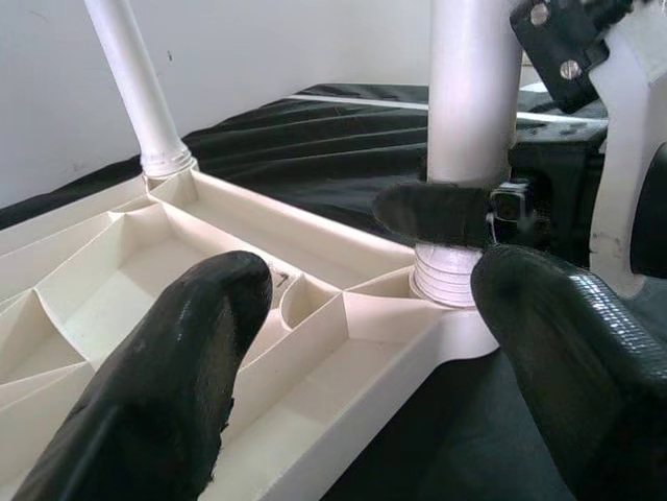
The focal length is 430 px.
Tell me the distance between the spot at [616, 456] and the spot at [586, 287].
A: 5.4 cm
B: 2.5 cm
B
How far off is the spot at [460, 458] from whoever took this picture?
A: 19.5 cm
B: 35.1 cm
A
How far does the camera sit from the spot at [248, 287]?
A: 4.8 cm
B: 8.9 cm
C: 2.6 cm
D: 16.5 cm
B
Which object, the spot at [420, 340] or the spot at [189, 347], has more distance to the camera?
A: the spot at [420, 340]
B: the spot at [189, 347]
A
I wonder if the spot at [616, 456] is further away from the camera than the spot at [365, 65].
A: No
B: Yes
A
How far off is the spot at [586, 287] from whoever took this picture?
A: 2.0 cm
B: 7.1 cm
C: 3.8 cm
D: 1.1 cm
B
